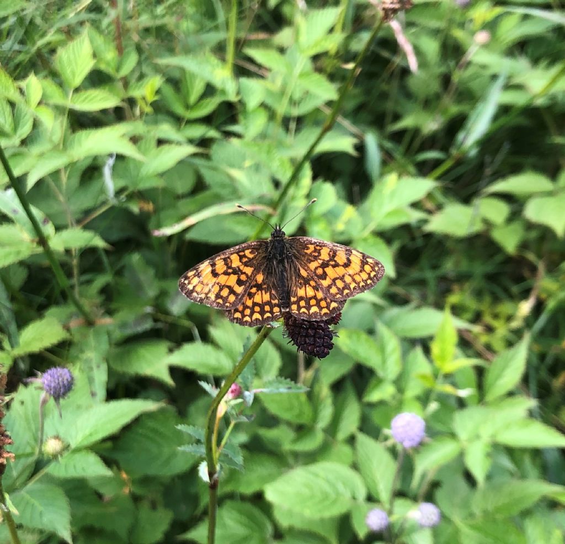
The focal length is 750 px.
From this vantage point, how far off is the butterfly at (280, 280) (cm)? about 14.5 cm
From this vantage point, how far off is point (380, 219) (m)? about 0.196 m
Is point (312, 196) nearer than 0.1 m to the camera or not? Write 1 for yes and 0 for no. 0
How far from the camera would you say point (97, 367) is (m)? about 0.172 m
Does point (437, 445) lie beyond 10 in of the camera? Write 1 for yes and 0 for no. 0
